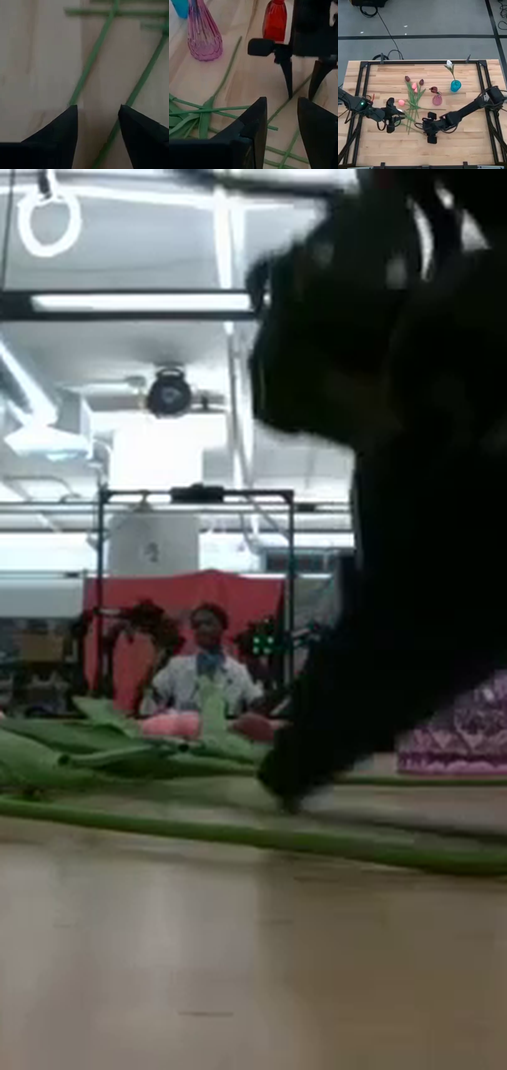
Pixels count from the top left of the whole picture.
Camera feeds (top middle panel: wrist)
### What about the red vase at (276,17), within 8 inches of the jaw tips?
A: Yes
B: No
B

